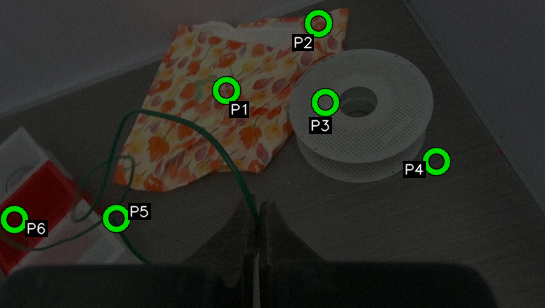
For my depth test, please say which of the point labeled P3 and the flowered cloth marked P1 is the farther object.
the flowered cloth marked P1
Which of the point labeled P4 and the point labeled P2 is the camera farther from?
the point labeled P2
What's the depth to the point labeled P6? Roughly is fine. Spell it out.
five hundred sixty-four millimetres
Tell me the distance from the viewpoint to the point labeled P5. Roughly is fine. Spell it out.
five hundred seventy-three millimetres
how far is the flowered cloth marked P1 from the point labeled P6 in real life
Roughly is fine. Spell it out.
four hundred twenty millimetres
